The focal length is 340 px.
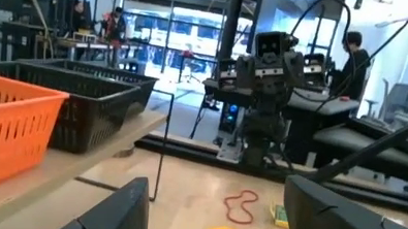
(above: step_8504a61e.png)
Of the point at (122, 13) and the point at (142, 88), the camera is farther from the point at (122, 13).
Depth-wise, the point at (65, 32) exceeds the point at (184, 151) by 3.95 metres.
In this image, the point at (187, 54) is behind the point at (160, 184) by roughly 3.74 metres.
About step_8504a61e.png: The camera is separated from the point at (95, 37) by 4.80 metres.
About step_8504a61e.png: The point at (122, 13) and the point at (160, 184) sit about 4.39 metres from each other.
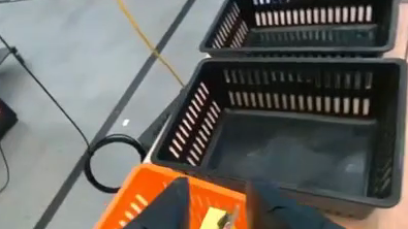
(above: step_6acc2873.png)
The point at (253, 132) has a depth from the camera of 0.30 metres.
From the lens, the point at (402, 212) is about 0.36 metres away.
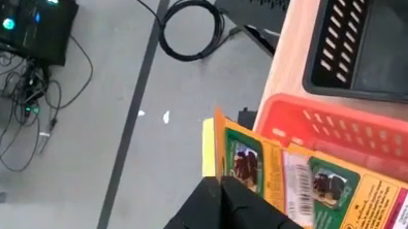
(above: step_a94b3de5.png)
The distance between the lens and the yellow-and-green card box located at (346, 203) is 0.20 metres.
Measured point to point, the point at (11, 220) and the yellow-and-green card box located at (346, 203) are 2.50 metres apart.
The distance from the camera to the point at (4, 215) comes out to 2.22 metres.
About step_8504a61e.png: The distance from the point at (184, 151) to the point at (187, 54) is 3.67 metres.
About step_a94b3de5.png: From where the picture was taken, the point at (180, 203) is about 1.49 metres away.
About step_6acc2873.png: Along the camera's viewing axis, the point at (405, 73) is 0.23 metres out.
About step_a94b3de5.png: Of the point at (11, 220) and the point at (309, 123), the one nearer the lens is the point at (309, 123).
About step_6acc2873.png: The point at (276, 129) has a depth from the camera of 0.29 metres.
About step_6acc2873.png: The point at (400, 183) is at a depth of 0.18 metres.
